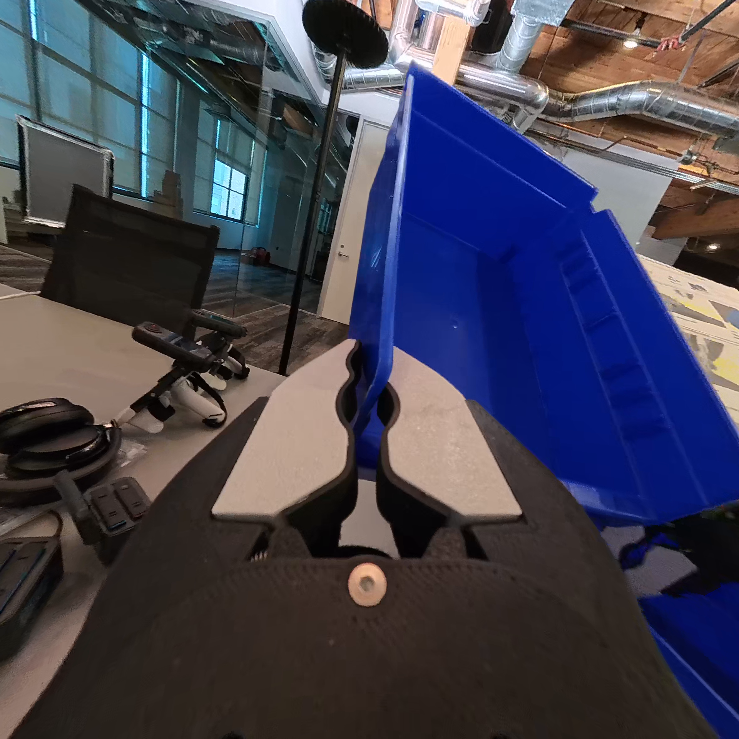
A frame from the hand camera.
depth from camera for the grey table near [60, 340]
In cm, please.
Approx. 69.4 centimetres
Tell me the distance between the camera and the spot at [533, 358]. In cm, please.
Approx. 28.3 centimetres
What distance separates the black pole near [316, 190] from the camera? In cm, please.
Approx. 166.0 centimetres
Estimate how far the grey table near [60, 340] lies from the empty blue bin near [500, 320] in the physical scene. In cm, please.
Approx. 90.9 centimetres
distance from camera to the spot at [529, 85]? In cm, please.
Approx. 245.0 centimetres
